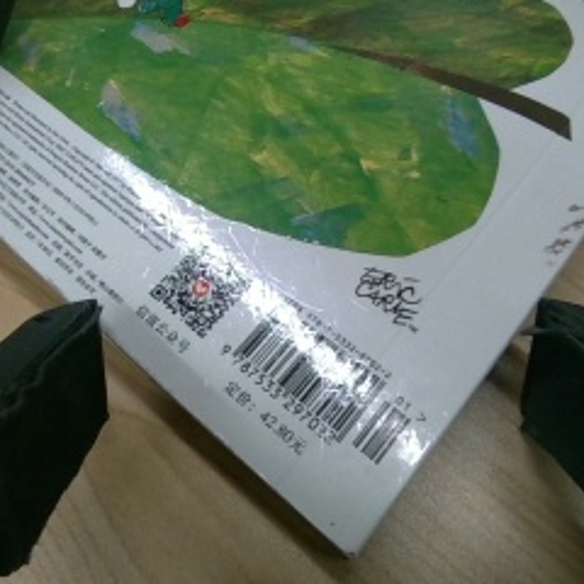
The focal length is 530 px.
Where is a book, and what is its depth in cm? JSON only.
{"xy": [315, 181], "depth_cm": 9.3}
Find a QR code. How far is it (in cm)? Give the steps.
Pixel: (200, 288)
Edges: (178, 315), (219, 267)
Apparent size = sqrt((219 - 178)^2 + (315 - 267)^2) = 63 px
Physical size ≈ 1.0 cm
Distance = focal length * physical size / apparent size = 530 * 1.0 / 63 = 8.4 cm
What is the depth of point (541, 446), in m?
0.098
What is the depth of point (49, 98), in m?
0.111
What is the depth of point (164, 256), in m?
0.091
